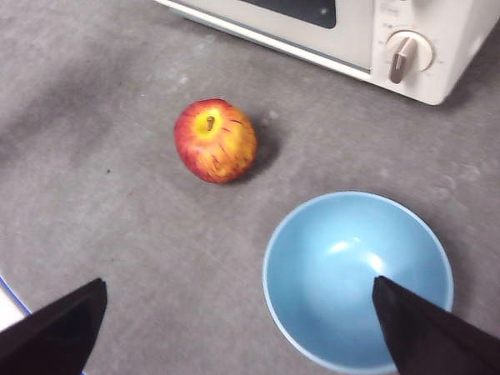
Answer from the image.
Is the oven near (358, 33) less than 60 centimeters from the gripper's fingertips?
Yes
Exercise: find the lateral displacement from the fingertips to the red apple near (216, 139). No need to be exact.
2 centimeters to the left
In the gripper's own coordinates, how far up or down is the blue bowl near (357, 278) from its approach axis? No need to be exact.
10 centimeters down
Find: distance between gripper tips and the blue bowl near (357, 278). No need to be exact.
~20 centimeters
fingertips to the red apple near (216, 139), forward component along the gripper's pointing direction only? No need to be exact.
~21 centimeters
